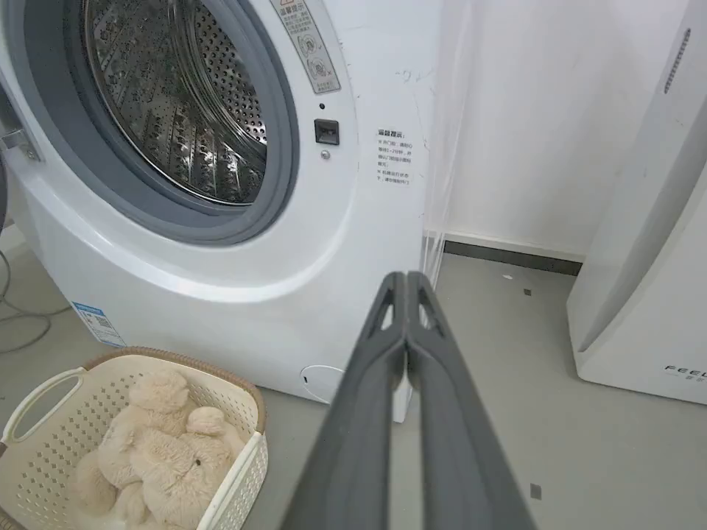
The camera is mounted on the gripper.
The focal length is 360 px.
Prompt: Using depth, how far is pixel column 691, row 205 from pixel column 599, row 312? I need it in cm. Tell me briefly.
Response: That's roughly 23.6 cm.

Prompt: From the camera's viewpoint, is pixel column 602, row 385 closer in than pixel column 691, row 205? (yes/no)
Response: no

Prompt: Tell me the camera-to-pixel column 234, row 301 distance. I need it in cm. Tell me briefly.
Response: The camera is 51.0 cm from pixel column 234, row 301.

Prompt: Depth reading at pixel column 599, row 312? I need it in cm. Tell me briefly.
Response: It's about 56.2 cm away.

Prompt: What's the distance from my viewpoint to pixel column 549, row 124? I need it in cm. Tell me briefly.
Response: Depth: 69.5 cm.

